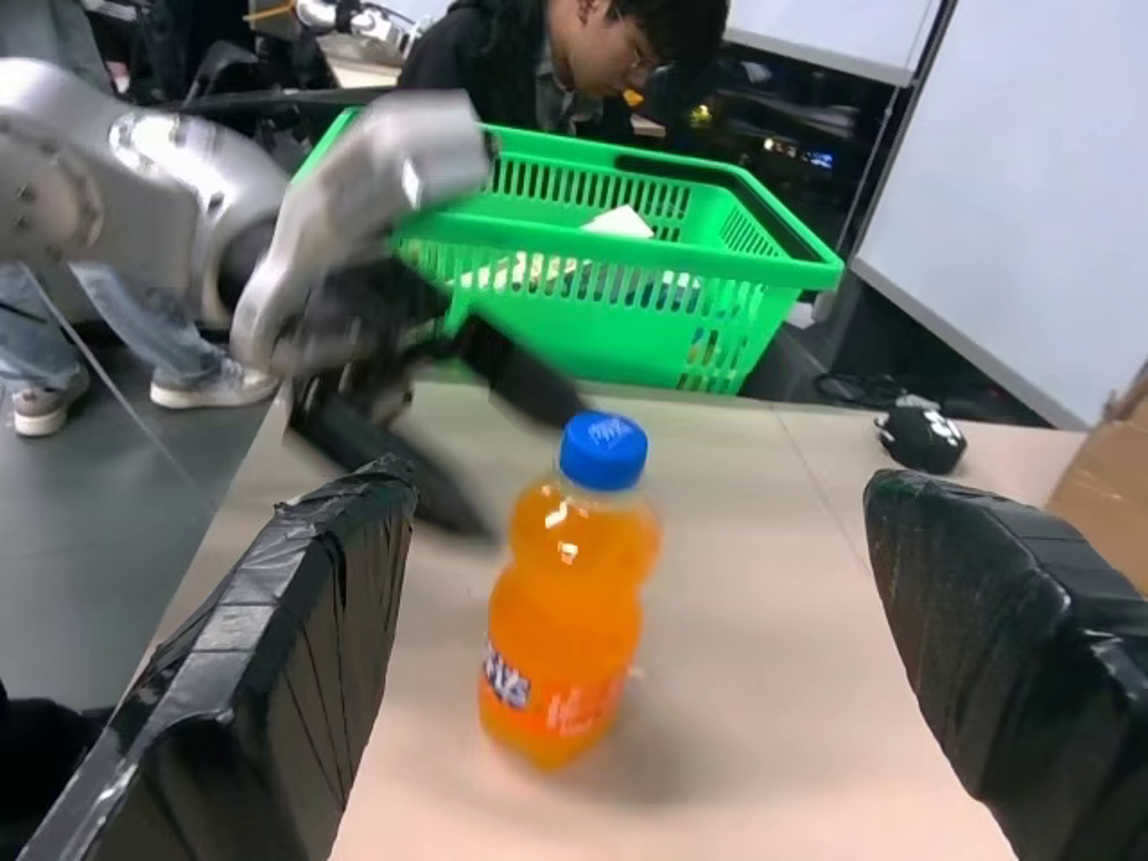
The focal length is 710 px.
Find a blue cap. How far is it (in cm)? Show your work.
Position in the image: (603, 449)
Edge pixels: (561, 441), (645, 462)
Apparent size = √((645 − 561)² + (462 − 441)²) = 87 px
Actual size ≈ 2.9 cm
Distance = focal length × actual size / apparent size = 710 × 2.9 / 87 = 23.7 cm
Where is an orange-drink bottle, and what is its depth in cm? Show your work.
Position in the image: (564, 628)
Edge pixels: (502, 572), (638, 606)
Apparent size = √((638 − 502)² + (606 − 572)²) = 140 px
Actual size ≈ 5.2 cm
Distance = focal length × actual size / apparent size = 710 × 5.2 / 140 = 26.4 cm
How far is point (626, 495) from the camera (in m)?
0.245
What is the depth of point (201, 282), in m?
0.268
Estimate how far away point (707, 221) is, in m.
0.734
